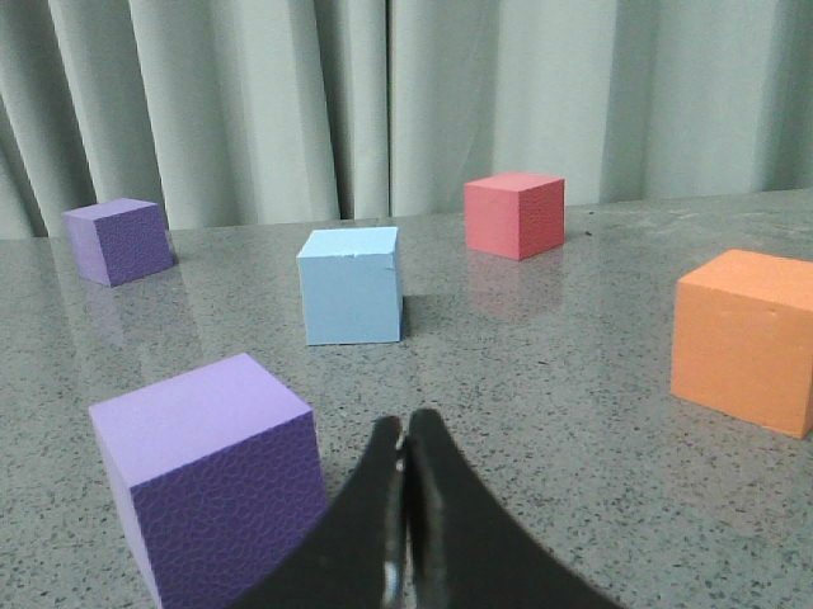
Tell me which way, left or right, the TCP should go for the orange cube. Right.
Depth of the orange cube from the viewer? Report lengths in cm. 28.0 cm.
